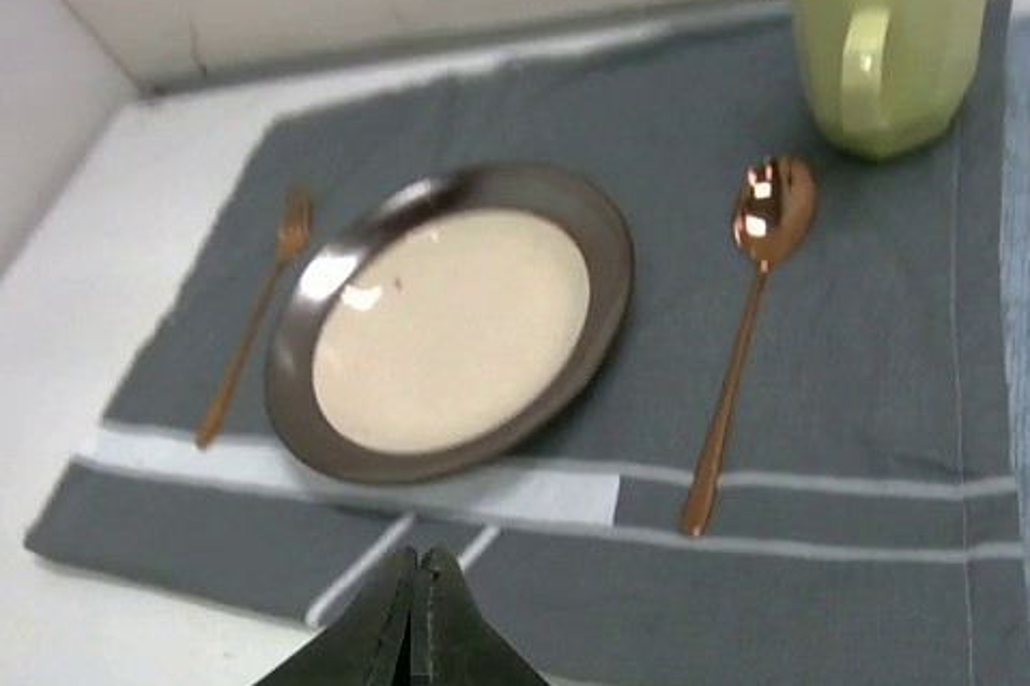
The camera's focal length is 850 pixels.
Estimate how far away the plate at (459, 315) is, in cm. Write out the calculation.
Real span ≈ 22.1 cm
Edge pixels: (286, 442), (613, 204)
Apparent span = √((613 - 286)² + (442 - 204)²) = 404 px
Depth = focal length × real span / apparent span = 850 × 22.1 / 404 = 46.5 cm
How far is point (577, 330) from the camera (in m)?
0.445
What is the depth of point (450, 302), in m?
0.501
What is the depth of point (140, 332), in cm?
63.6
